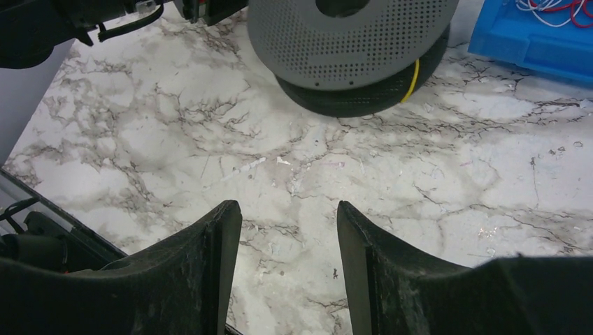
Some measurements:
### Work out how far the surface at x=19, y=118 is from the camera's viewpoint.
approx. 21.4 in

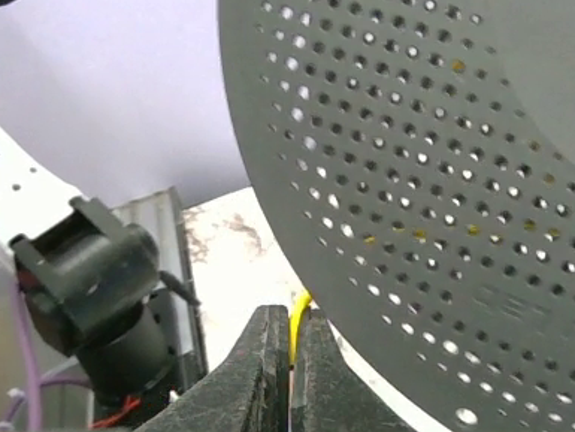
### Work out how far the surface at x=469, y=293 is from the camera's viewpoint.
approx. 4.8 in

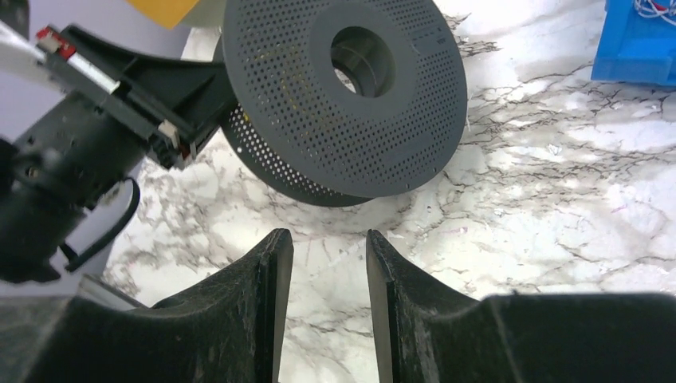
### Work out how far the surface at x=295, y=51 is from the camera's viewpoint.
approx. 8.7 in

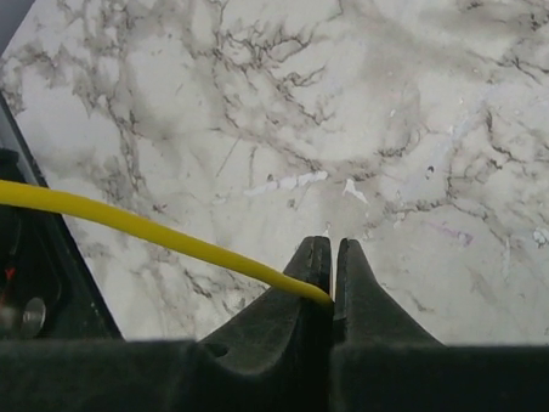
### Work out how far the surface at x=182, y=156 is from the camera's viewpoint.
approx. 14.5 in

